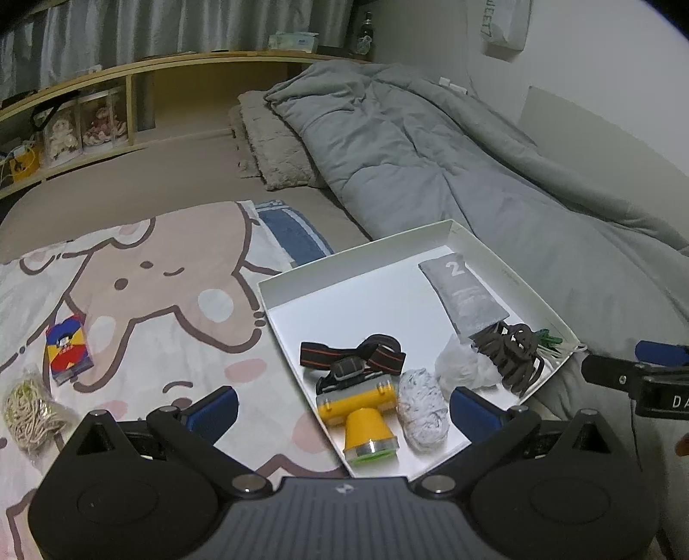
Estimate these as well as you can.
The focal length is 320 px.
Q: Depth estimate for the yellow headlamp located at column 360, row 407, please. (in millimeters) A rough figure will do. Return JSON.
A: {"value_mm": 282}
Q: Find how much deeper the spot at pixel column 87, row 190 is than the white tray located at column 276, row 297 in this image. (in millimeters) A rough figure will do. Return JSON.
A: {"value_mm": 194}
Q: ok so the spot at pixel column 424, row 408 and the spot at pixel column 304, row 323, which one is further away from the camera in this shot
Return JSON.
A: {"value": "spot at pixel column 304, row 323"}
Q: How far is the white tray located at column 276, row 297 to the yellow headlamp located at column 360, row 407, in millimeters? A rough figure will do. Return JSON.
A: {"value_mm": 188}
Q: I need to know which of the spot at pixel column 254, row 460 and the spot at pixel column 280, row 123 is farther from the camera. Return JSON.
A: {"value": "spot at pixel column 280, row 123"}
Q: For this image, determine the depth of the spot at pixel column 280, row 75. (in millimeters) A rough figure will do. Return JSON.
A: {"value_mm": 1045}
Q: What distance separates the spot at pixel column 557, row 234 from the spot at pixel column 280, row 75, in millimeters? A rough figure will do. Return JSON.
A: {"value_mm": 1235}
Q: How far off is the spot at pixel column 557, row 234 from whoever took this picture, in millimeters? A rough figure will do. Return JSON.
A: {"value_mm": 403}
